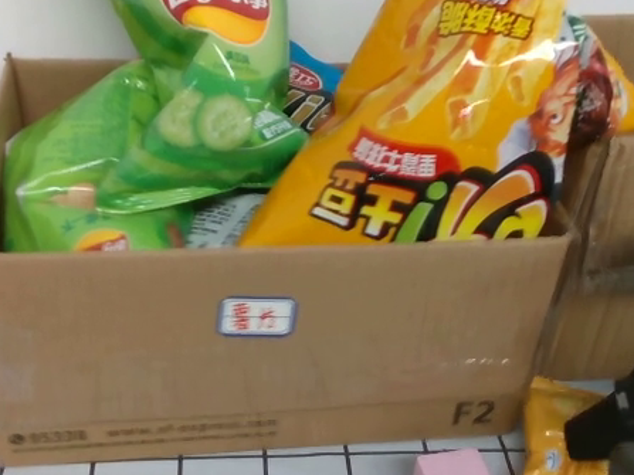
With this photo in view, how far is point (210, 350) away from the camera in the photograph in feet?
1.53

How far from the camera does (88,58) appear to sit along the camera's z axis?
0.61 m

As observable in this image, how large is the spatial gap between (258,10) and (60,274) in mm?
184

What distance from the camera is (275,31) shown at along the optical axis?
491 millimetres

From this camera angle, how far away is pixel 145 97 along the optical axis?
1.710ft

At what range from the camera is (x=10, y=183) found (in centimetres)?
47.8

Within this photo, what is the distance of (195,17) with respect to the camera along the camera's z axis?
47.0 cm

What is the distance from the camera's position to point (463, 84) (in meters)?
0.44

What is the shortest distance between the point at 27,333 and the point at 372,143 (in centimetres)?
19.9

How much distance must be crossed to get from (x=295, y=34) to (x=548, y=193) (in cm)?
24.9

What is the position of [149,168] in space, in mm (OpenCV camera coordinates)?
(-85, -35, 442)

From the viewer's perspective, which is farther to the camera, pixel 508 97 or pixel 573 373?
pixel 573 373

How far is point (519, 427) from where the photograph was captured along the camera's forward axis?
553 mm

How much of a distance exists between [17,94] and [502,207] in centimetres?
32.6

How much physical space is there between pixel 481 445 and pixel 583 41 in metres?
0.26

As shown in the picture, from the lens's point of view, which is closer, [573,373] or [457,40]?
[457,40]

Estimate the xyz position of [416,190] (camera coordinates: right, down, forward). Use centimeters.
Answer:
(5.3, -2.5, 46.1)

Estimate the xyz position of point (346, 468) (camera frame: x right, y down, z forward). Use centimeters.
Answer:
(1.8, 14.3, 52.0)

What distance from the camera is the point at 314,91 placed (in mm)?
562

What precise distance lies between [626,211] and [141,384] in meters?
0.29
